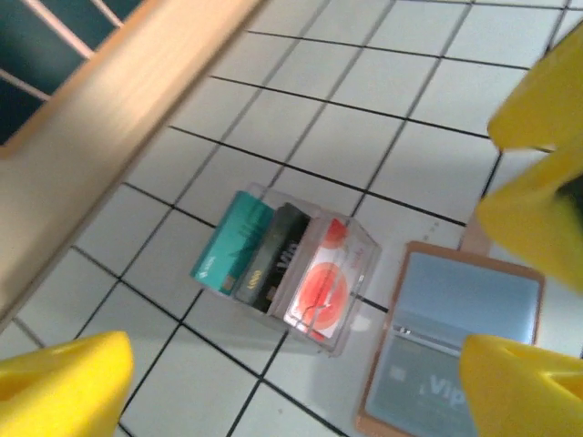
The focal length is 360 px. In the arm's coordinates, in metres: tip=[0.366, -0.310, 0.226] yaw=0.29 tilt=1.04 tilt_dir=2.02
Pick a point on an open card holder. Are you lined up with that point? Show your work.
Open card holder: at (475, 300)
Spot straight below the gripper: (369, 410)
Gap right in the picture ≈ 0.091 m
Gap up in the picture ≈ 0.074 m
Picture right, in the arm's axes = (cos(yaw), sin(yaw)) = (cos(0.29), sin(0.29)) = (0.958, 0.286)
Picture up, in the arm's axes = (-sin(yaw), cos(yaw)) = (-0.286, 0.958)
Move = gap right × picture right + gap up × picture up = 0.091 × (0.958, 0.286) + 0.074 × (-0.286, 0.958) = (0.066, 0.097) m
Goal = tip + move = (0.366, -0.310) + (0.066, 0.097) = (0.432, -0.213) m
Distance to move = √(0.066² + 0.097²) = 0.117 m
Lined up (within 0.02 m)? 0.117 ≥ 0.02, so no
